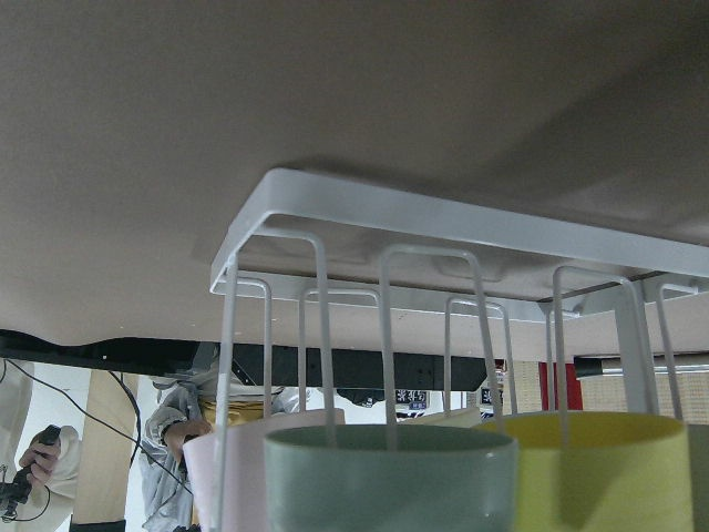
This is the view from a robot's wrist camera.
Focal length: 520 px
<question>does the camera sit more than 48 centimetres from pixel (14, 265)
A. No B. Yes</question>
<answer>A</answer>
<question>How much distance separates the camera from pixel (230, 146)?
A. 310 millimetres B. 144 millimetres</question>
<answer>B</answer>
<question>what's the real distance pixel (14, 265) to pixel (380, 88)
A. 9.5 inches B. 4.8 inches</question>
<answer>A</answer>
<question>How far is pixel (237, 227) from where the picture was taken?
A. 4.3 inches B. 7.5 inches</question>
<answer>B</answer>
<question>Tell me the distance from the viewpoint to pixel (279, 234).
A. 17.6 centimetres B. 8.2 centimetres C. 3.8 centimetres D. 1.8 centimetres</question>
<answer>A</answer>
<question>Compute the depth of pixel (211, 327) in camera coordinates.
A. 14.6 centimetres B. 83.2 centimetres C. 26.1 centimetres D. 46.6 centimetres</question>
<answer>D</answer>
